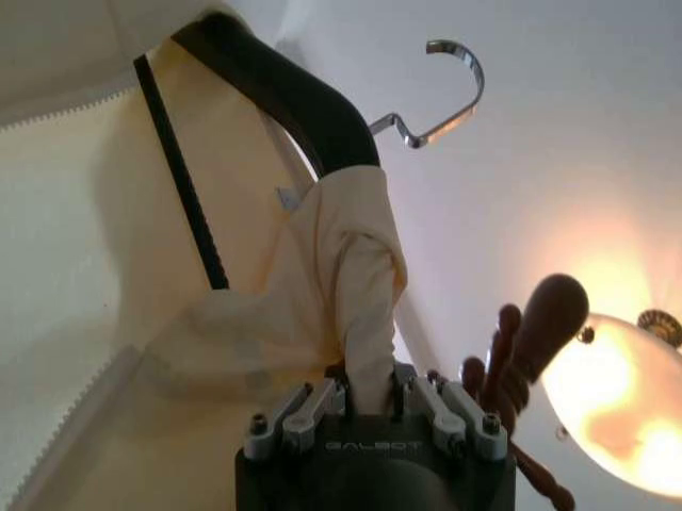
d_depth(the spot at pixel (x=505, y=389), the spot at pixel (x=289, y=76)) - 9.9in.
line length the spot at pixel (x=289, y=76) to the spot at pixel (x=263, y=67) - 0.8in.
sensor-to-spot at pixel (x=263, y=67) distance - 9.6in.
